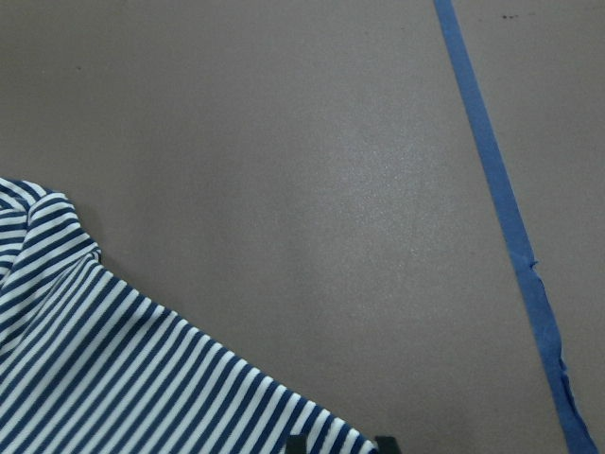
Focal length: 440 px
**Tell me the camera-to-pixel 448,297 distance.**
182 mm

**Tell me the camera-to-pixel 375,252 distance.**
193 mm

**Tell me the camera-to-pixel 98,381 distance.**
172 mm

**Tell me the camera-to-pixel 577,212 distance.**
195 mm

